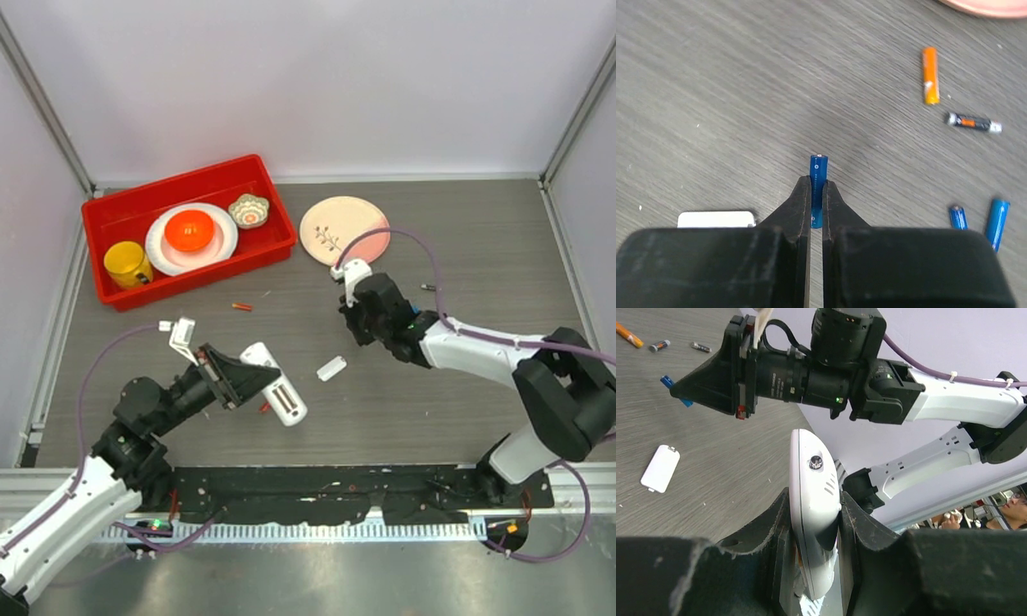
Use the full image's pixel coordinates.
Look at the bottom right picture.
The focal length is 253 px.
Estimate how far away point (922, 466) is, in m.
0.460
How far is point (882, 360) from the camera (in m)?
0.320
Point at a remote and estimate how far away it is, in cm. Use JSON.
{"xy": [814, 501], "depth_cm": 8.7}
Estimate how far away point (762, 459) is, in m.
0.487
